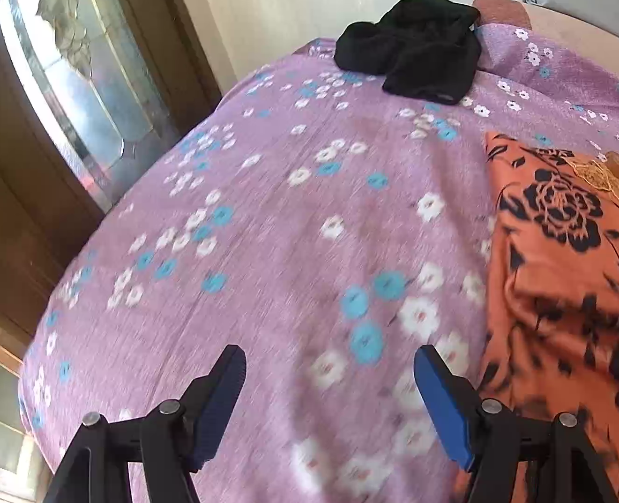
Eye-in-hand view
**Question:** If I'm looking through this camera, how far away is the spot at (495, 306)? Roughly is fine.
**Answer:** Close to 13 cm.

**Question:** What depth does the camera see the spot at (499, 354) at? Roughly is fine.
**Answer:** Around 11 cm.

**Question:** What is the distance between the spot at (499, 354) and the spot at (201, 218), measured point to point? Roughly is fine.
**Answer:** Just about 26 cm.

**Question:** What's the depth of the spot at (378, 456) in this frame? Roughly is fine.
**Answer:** That's 10 cm.

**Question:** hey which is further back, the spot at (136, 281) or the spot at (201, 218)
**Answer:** Looks like the spot at (201, 218).

